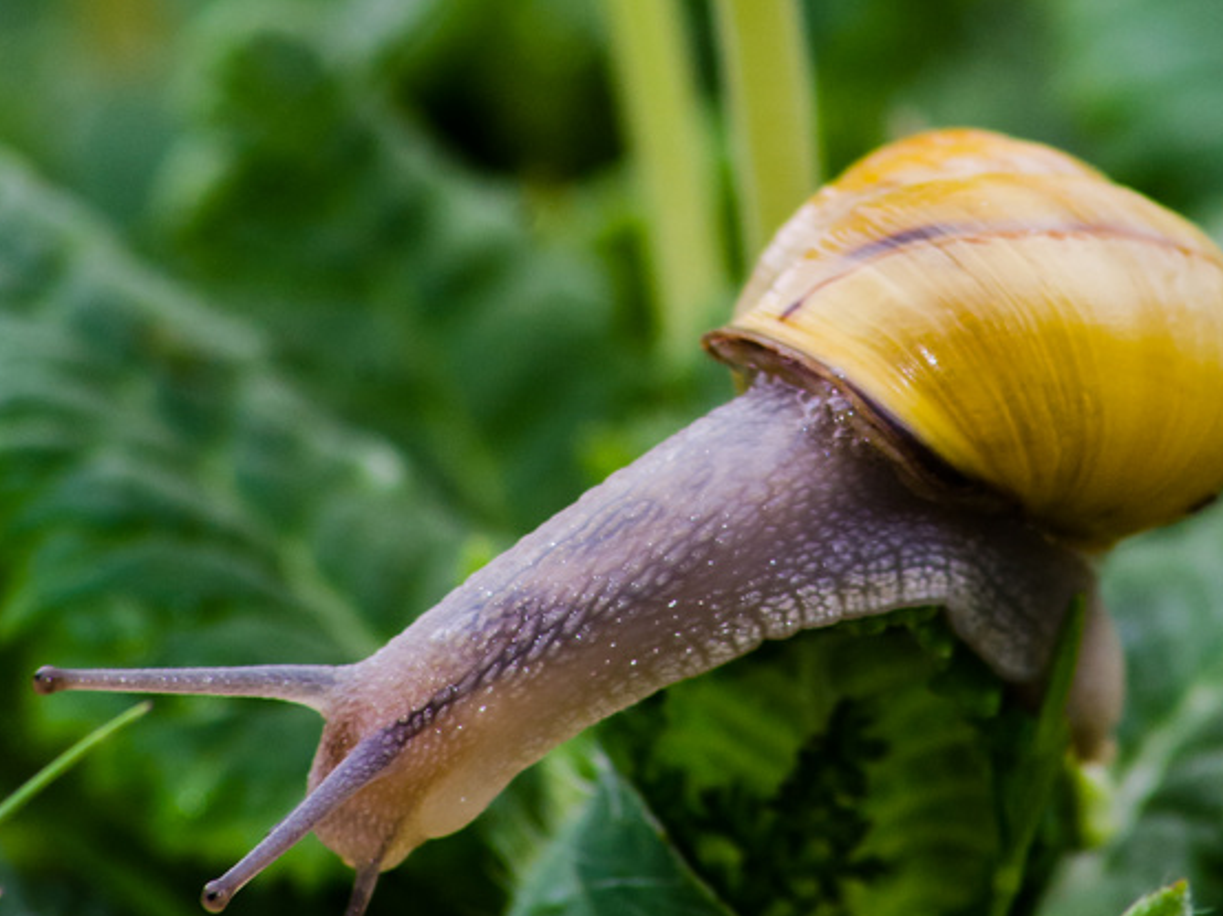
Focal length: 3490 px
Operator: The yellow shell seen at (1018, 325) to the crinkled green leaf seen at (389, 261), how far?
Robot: roughly 5.8cm
